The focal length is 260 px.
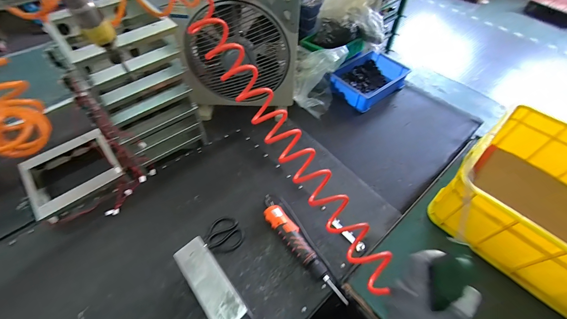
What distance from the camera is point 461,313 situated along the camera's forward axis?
29.7cm

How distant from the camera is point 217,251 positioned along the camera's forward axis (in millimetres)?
699

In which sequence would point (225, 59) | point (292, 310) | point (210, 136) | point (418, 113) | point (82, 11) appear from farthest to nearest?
point (418, 113) > point (210, 136) > point (225, 59) > point (292, 310) > point (82, 11)

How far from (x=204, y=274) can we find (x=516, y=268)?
738 mm

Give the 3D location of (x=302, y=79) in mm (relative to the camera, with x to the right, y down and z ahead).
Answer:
(71, -295, 971)

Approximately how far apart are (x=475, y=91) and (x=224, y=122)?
2.252 meters

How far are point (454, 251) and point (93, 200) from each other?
1026mm

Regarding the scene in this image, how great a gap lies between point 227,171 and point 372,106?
2.030 feet

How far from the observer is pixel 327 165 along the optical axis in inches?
35.35

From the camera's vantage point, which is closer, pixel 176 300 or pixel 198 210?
pixel 176 300

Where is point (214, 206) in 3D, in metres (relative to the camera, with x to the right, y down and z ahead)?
(-0.203, 0.139, 0.776)

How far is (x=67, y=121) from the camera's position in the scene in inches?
42.71

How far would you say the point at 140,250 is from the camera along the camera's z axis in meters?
0.680

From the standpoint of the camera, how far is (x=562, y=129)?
74.0cm

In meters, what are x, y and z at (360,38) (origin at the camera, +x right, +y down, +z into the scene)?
(0.298, -0.470, 1.025)

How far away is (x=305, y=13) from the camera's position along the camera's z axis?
3.807 feet

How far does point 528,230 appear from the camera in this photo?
1.849ft

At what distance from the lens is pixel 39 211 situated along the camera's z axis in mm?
686

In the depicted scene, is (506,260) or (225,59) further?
(225,59)

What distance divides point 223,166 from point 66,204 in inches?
17.08

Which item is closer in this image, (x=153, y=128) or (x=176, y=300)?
(x=176, y=300)

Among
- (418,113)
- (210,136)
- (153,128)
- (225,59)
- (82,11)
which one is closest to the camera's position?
(82,11)

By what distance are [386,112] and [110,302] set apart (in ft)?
3.497
